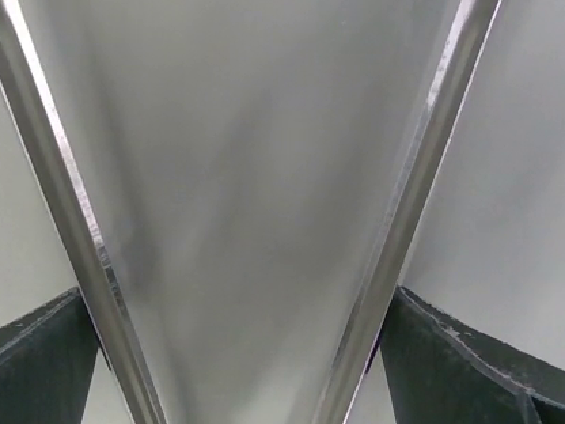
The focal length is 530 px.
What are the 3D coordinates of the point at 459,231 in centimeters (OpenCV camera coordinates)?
(4.8, 0.5, 14.8)

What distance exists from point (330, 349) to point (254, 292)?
2.9 cm

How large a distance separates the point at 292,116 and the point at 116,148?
0.153 ft

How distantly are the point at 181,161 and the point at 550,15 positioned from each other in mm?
99

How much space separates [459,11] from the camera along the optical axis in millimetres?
132

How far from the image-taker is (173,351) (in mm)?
154

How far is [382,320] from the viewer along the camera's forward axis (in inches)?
6.03

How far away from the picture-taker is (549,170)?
5.71 inches

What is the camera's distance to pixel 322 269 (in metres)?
0.15

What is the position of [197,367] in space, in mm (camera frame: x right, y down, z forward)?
(-25, 46, 155)

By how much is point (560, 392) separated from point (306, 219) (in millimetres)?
78

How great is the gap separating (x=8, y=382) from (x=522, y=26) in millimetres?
137

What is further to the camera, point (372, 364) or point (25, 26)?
point (372, 364)

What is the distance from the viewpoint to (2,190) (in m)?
0.14

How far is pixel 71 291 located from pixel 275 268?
0.05 meters

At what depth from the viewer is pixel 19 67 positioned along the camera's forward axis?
0.13 meters

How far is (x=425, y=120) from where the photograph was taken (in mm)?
139

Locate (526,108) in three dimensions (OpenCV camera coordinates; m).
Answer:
(0.062, -0.027, 0.140)

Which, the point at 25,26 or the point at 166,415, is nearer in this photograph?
the point at 25,26

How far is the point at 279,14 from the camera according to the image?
0.428 feet

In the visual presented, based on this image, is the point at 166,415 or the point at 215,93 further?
the point at 166,415
